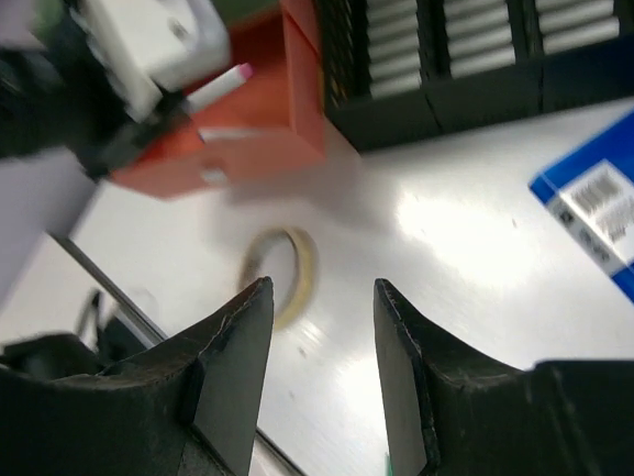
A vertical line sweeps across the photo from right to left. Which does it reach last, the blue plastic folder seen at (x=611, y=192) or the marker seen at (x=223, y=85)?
The marker.
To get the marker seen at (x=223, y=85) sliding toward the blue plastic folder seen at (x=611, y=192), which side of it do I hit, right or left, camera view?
Left.
